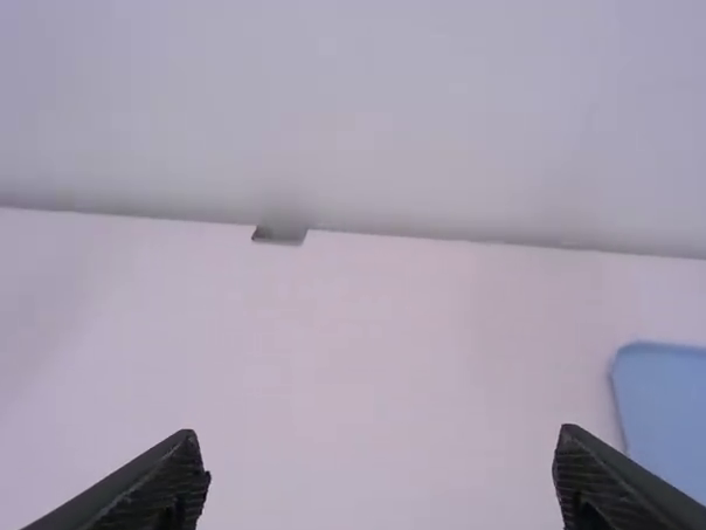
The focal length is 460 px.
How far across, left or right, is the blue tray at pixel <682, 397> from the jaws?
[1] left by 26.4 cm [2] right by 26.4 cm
[2] right by 26.4 cm
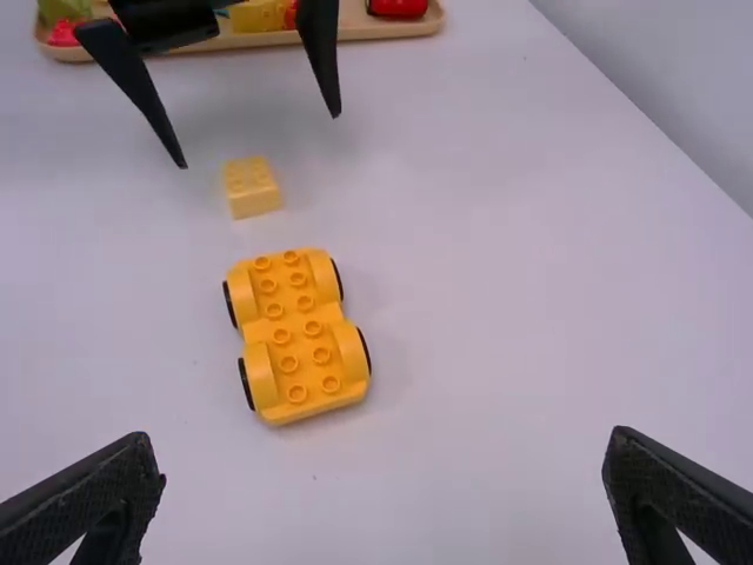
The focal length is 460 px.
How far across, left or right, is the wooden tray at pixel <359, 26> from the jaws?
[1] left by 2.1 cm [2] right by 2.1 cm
[1] left by 2.1 cm
